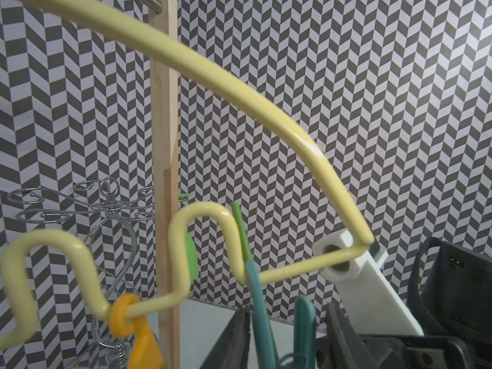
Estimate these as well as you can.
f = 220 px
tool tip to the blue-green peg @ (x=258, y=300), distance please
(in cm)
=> 1.5 cm
